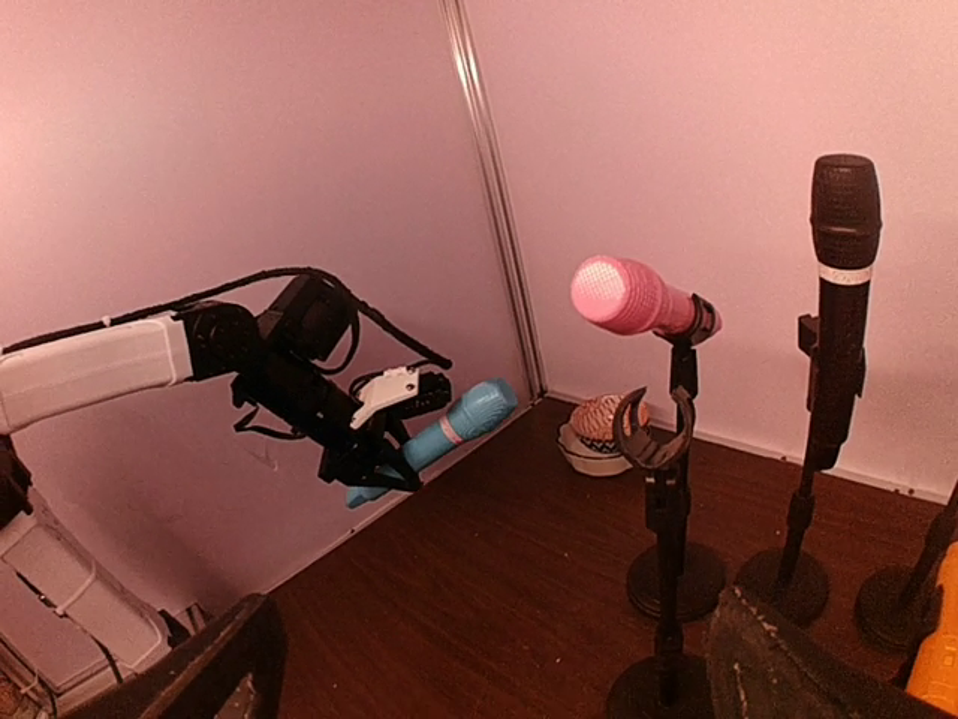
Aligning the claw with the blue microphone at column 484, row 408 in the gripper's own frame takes 0.5 centimetres left and 14.4 centimetres down.
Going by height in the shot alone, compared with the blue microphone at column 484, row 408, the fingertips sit lower.
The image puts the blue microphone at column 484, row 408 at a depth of 46.6 centimetres.
